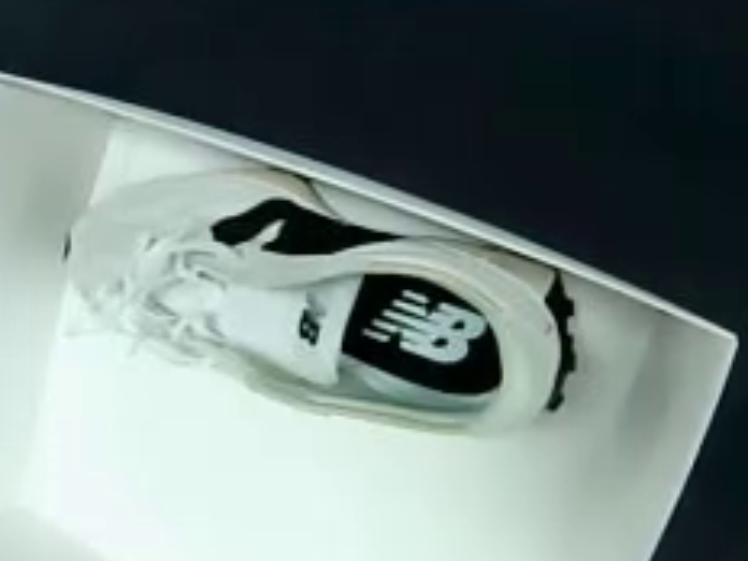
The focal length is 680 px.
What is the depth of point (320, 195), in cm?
38.4
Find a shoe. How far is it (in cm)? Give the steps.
Location: (227, 269)
Opposite edges: (288, 401), (346, 223)
Apparent span = √((346 − 288)² + (401 − 223)²) = 187 px
Physical span ≈ 8.8 cm
Distance from the camera = focal length × physical span ÷ apparent span = 680 × 8.8 ÷ 187 = 32.0 cm
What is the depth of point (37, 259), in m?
0.39
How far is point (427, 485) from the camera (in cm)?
38.9
